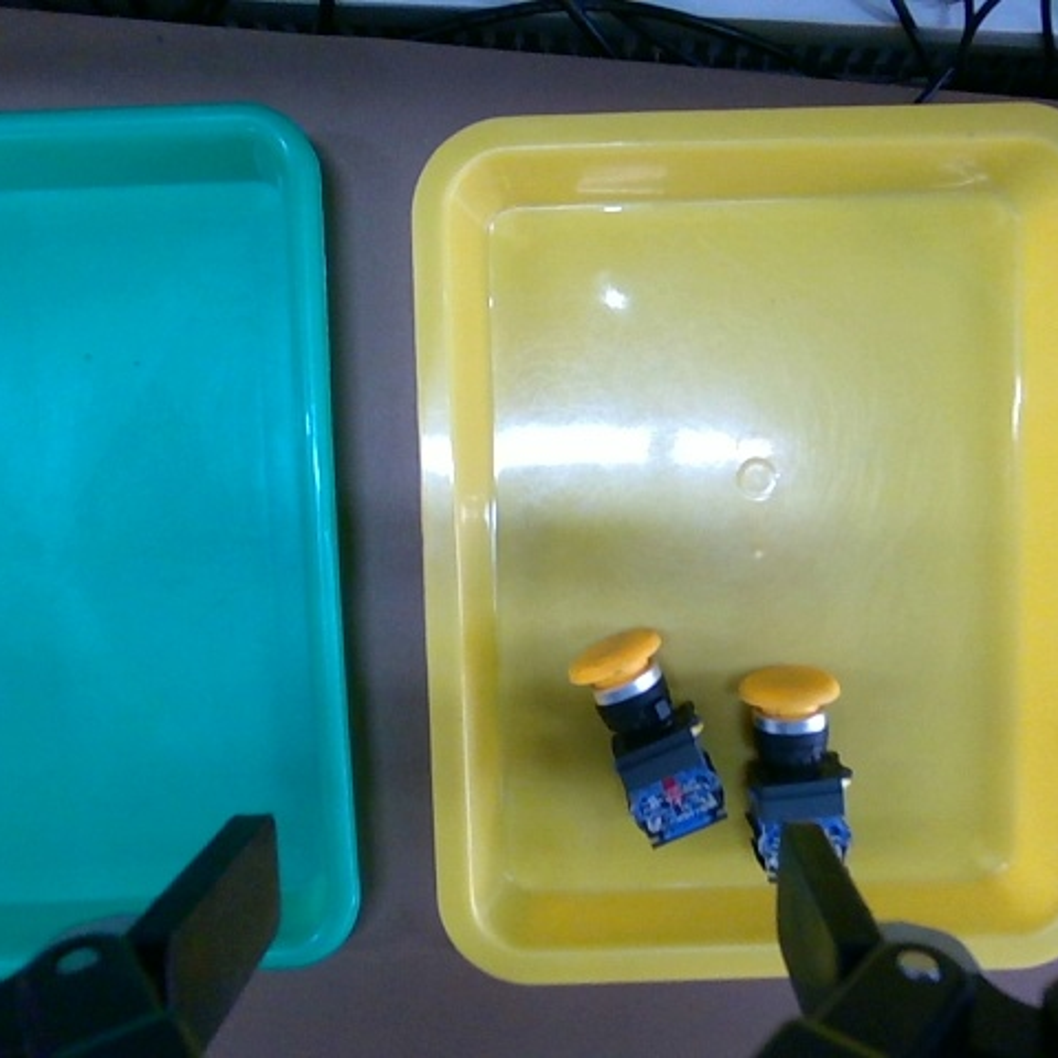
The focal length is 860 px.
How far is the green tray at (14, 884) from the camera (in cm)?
34.4
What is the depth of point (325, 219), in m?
0.342
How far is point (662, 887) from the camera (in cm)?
35.8
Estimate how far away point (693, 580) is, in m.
0.350
